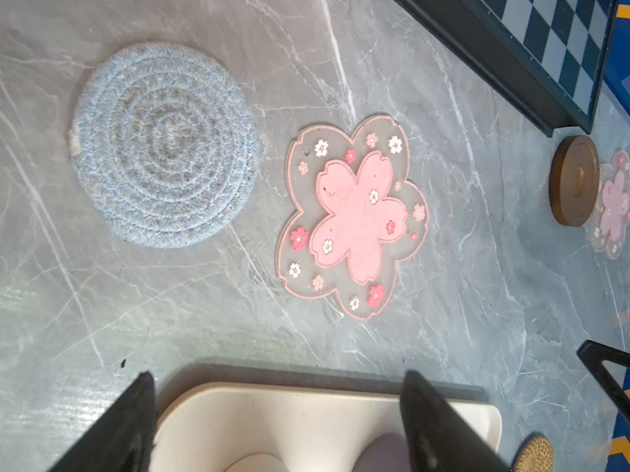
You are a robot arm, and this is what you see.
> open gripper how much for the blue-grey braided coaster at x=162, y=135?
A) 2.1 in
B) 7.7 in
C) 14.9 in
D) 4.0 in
D) 4.0 in
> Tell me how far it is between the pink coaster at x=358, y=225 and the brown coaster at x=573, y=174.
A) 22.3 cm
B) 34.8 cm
B) 34.8 cm
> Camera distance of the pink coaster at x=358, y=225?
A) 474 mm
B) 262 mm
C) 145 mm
B) 262 mm
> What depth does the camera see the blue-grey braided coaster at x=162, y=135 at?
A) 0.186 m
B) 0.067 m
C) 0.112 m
A) 0.186 m
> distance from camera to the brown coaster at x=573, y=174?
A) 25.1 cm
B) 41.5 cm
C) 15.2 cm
B) 41.5 cm
